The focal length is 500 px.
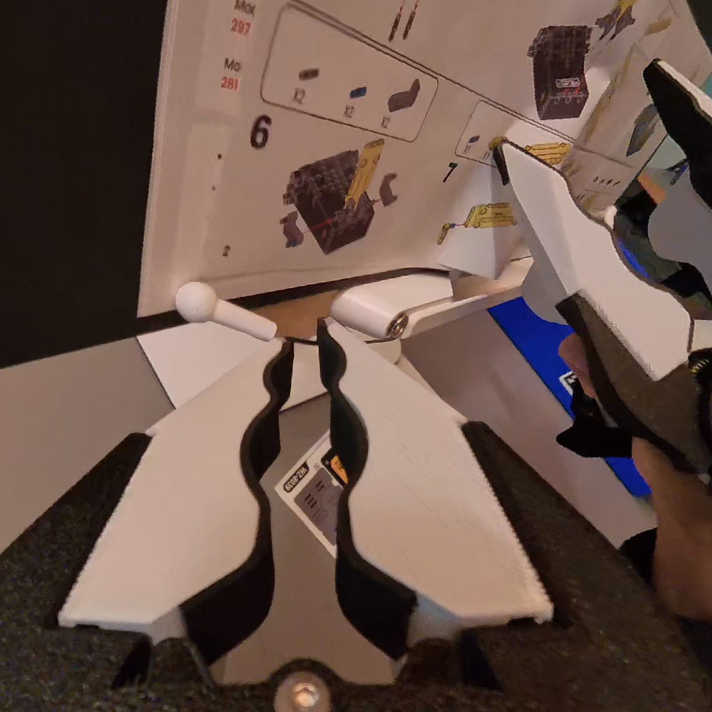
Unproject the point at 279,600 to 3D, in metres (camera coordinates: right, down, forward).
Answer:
(-0.042, 0.129, 0.253)

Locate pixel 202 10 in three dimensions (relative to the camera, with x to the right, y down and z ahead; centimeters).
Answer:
(-2.8, -6.1, 9.0)

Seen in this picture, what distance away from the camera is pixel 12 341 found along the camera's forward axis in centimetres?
9.4

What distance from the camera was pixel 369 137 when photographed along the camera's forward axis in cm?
14.3

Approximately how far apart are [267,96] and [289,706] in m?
0.112

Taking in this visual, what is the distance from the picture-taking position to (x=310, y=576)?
0.271 metres

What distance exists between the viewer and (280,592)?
255 mm

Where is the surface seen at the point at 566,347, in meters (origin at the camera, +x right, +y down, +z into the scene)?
(0.095, -0.003, 0.244)

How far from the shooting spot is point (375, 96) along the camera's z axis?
136 millimetres

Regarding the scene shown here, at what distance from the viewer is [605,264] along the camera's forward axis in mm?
189

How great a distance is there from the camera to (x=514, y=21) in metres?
0.161

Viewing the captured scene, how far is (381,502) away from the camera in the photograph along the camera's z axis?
0.080 meters

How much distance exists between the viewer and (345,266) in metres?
0.173
